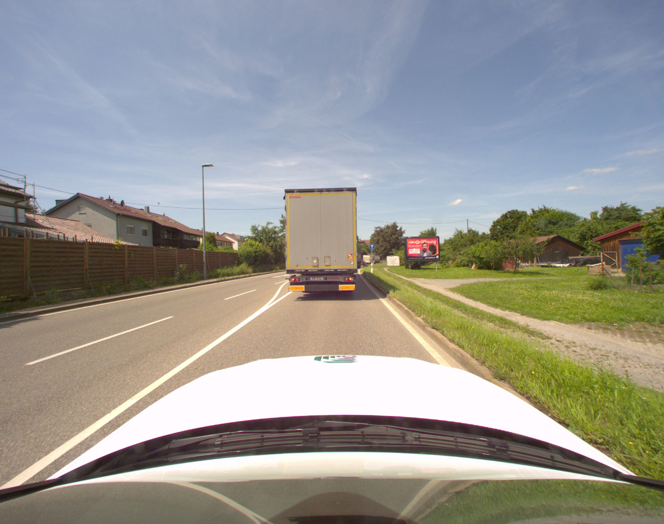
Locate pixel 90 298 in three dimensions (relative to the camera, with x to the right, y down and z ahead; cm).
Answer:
(-918, 135, 995)

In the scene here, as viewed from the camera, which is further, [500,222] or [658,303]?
[500,222]

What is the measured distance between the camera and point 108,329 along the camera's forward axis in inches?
228

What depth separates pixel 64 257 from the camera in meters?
9.46

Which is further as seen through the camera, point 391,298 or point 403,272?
point 403,272

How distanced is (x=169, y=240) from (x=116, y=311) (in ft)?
131

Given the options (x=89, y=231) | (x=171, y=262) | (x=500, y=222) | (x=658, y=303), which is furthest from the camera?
(x=500, y=222)

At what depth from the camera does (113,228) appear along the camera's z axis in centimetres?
3282

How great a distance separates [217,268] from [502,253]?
26397mm

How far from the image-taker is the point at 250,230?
113 feet

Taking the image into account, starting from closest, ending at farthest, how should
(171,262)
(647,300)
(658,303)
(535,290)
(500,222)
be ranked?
(658,303) → (647,300) → (535,290) → (171,262) → (500,222)

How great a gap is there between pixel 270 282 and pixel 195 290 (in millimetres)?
4694

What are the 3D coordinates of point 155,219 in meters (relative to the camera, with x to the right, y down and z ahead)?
(-28.28, -6.76, 41.68)

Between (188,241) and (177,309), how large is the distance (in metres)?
42.8

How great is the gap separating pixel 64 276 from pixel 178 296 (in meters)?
3.69

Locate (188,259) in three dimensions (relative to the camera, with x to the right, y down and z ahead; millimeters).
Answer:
(-9393, -169, 17098)

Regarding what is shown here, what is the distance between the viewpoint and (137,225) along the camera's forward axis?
36.7 metres

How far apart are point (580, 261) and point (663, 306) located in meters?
36.6

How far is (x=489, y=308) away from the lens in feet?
31.5

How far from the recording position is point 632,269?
14099 mm

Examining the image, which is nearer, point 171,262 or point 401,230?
point 171,262

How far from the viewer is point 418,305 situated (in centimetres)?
719

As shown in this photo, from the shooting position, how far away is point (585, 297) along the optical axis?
9.93m
